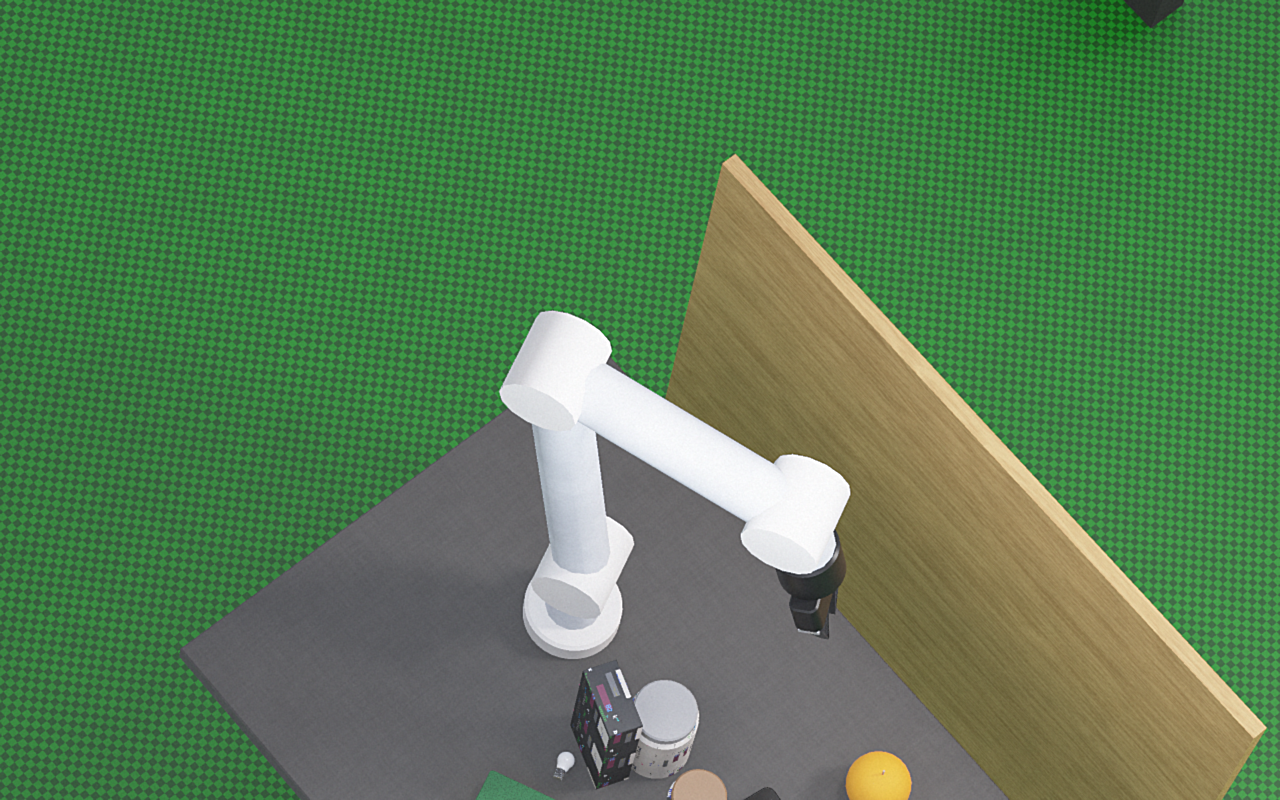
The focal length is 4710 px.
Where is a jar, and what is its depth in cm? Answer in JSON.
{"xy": [664, 728], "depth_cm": 529.2}
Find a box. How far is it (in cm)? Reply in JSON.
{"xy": [606, 724], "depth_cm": 523.0}
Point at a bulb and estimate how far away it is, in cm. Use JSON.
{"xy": [563, 765], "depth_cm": 537.6}
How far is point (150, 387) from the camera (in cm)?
645.2
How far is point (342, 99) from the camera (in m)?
6.663
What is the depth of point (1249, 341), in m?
6.642
